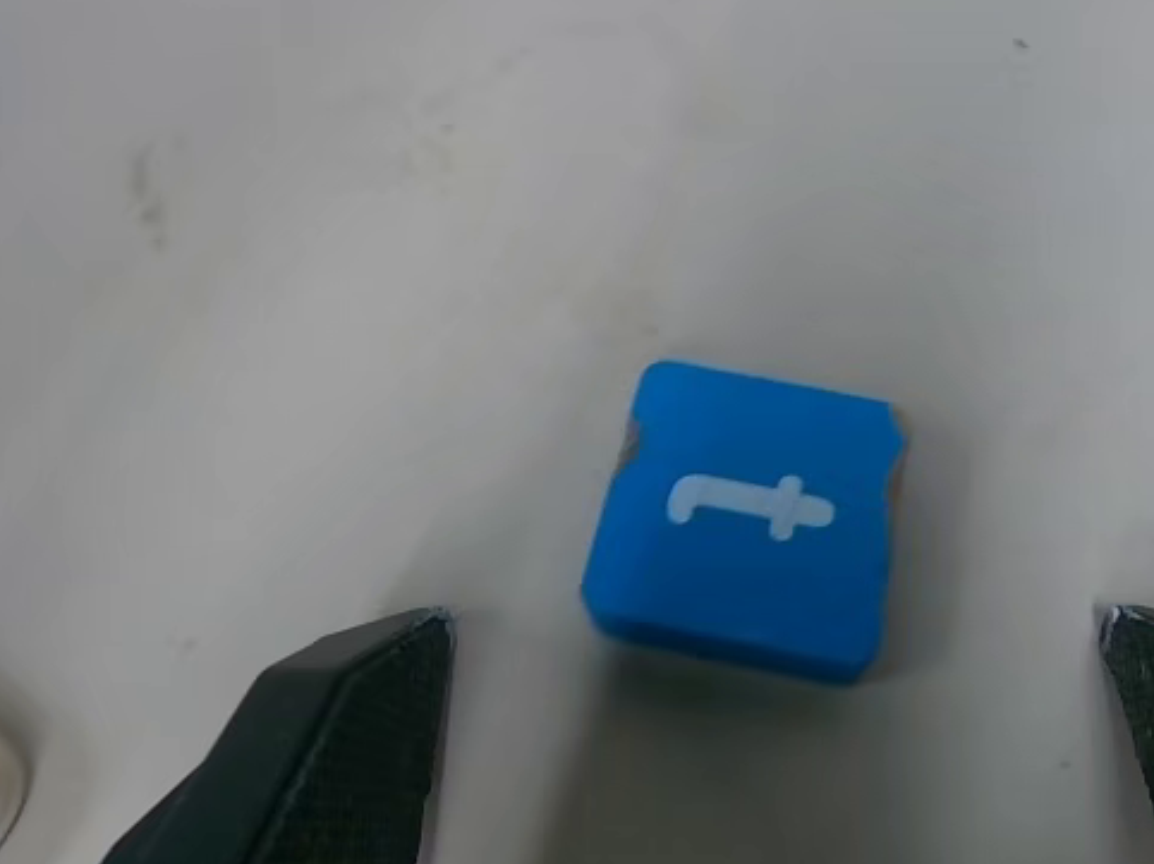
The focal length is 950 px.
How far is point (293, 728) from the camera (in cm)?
6.8
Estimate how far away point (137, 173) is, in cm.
13.1
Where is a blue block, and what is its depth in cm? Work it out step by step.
Position in the image: (741, 546)
Edge pixels: (608, 491), (890, 548)
Apparent size = sqrt((890 - 608)^2 + (548 - 491)^2) = 288 px
True size ≈ 2.9 cm
Depth = focal length * true size / apparent size = 950 * 2.9 / 288 = 9.6 cm
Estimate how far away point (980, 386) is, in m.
0.12
